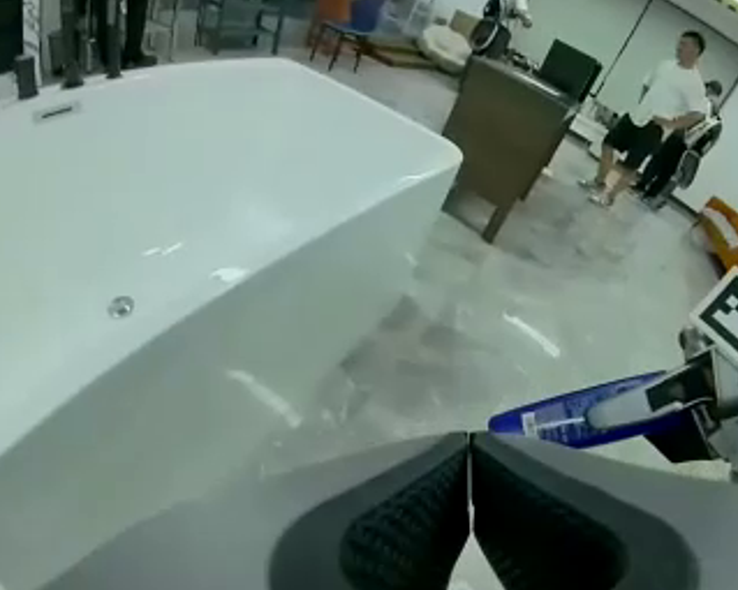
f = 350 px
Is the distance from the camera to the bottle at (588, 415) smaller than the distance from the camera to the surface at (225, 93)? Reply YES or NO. YES
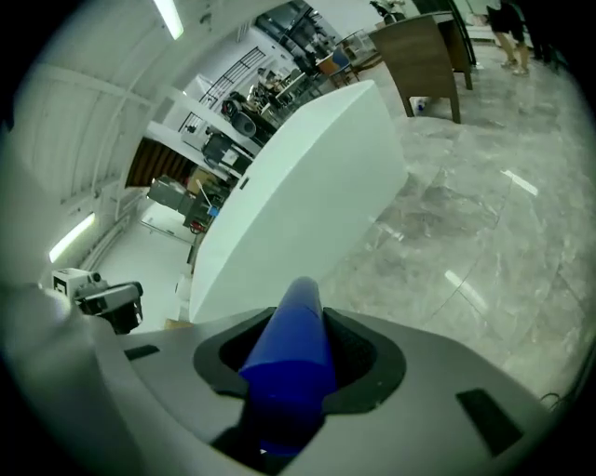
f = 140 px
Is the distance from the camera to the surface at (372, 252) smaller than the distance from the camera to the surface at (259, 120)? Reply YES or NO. YES
